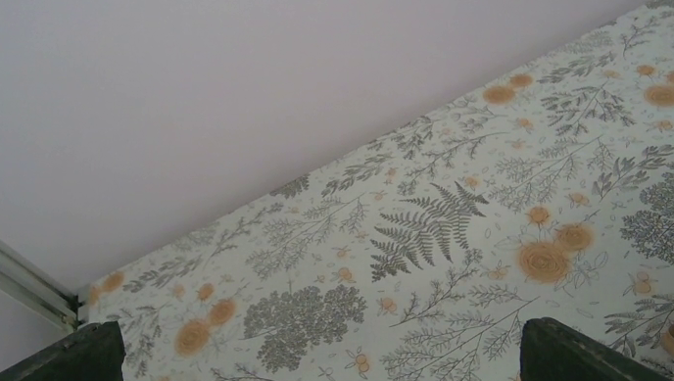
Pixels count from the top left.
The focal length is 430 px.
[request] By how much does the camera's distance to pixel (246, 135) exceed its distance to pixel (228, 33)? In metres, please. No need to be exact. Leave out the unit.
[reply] 0.08
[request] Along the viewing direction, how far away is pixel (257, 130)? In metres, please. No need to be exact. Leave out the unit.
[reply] 0.52
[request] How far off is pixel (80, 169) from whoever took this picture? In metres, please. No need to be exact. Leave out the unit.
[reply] 0.46
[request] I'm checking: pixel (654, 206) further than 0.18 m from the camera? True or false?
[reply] true
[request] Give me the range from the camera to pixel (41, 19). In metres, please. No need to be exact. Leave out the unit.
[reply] 0.37
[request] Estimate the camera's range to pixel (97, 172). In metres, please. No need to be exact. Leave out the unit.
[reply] 0.47
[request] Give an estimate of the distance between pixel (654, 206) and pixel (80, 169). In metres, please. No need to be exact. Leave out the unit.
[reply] 0.60
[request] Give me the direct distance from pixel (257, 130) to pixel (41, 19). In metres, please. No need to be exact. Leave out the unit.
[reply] 0.24
